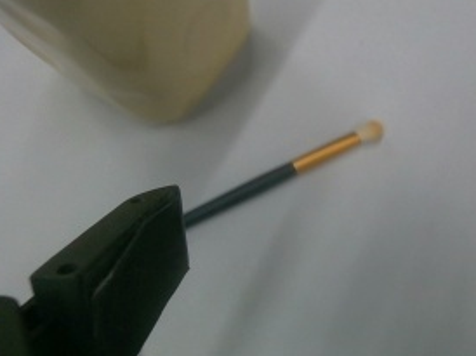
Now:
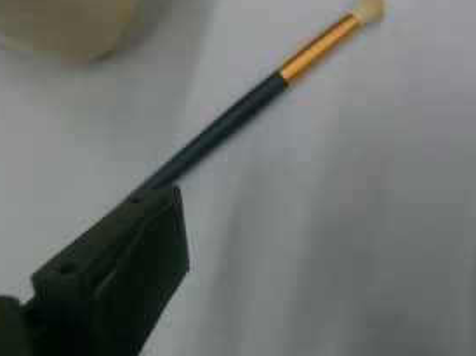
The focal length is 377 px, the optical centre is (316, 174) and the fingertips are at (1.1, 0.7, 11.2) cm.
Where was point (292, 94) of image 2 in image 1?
[299, 180]
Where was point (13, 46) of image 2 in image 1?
[111, 103]
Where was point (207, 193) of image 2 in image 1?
[217, 240]
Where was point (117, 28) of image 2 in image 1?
[184, 106]
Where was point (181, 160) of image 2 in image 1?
[204, 210]
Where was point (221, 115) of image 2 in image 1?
[242, 184]
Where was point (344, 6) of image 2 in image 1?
[353, 125]
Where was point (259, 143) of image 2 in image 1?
[268, 211]
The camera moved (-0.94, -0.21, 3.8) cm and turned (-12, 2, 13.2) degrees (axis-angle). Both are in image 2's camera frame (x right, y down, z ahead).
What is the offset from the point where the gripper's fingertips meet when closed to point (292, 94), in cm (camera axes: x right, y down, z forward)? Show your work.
In image 1: (299, 180)
Lens distortion: small
Corrected for the turn = (299, 180) rotated by (12, -2, -13.2) degrees = (278, 106)
Disparity in x = 278 − 292 = -14 px
Pixels from centre = 278 − 316 = -38 px
Depth = (focal length × move right − pixels from centre × move ahead) ÷ disparity = (377 × (-0.94) − (-38) × 3.8) ÷ (-14) = (-354.38 − (-144.4)) ÷ (-14) = -209.98 ÷ (-14) = 15.0 cm
Right of the camera = (x − centre x) × depth ÷ focal length = (292 − 316) × 15.0 ÷ 377 = -1.0 cm
Down from the camera = (y − centre y) × depth ÷ focal length = (94 − 174) × 15.0 ÷ 377 = -3.2 cm
From the fingertips = (right, down, depth) − fingertips = (-1.0, -3.2, 15.0) − (1.1, 0.7, 11.2) = (-2.1, -3.9, 3.8) cm
If I closed now, would that point be between the fingertips? no
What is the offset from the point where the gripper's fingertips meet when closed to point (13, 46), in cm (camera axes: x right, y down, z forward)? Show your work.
In image 1: (111, 103)
Lens distortion: small
Corrected for the turn = (111, 103) rotated by (12, -2, -13.2) degrees = (62, 70)
Disparity in x = 62 − 13 = 49 px
Pixels from centre = 62 − 316 = -254 px
Depth = (focal length × move right − pixels from centre × move ahead) ÷ disparity = (377 × (-0.94) − (-254) × 3.8) ÷ 49 = (-354.38 − (-965.2)) ÷ 49 = 610.82 ÷ 49 = 12.5 cm
Right of the camera ≈ -10.2 cm
Down from the camera ≈ -4.3 cm
From the fingertips = (right, down, depth) − fingertips = (-10.2, -4.3, 12.5) − (1.1, 0.7, 11.2) = (-11.3, -5.0, 1.3) cm
If I closed now, would that point be between the fingertips? no
